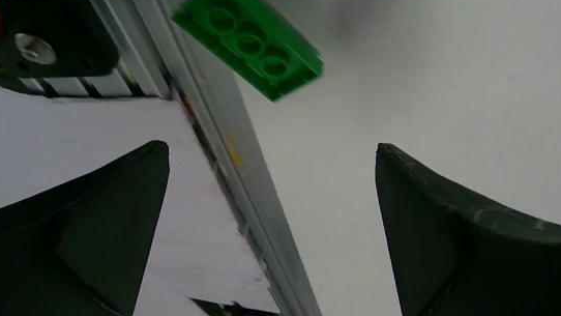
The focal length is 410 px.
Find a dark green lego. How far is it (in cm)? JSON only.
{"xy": [226, 16], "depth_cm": 17.1}
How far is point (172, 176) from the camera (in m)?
0.29
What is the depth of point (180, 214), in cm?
33.7
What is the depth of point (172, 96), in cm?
23.6
